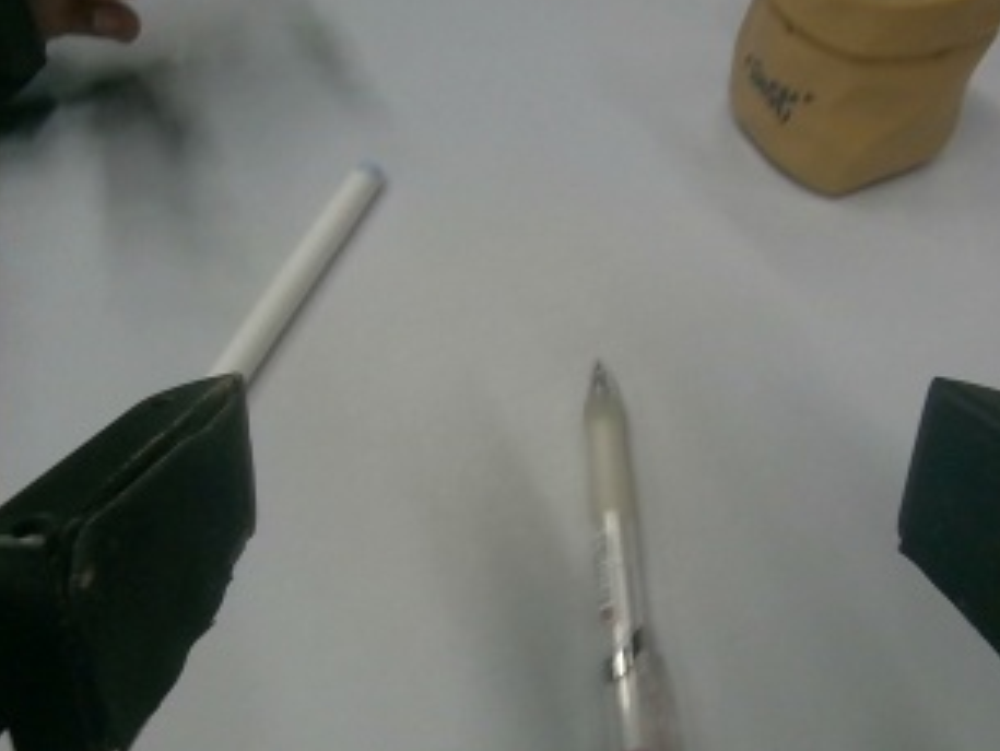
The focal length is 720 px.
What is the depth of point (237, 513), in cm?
8.2
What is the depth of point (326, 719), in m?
0.183
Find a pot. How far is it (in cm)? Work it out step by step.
Location: (860, 73)
Edges: (732, 85), (965, 85)
Apparent size = 965 − 732 = 233 px
True size ≈ 7.8 cm
Distance = focal length × true size ÷ apparent size = 720 × 7.8 ÷ 233 = 24.1 cm
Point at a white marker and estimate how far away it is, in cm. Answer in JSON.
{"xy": [300, 270], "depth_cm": 26.2}
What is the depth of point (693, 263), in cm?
25.6
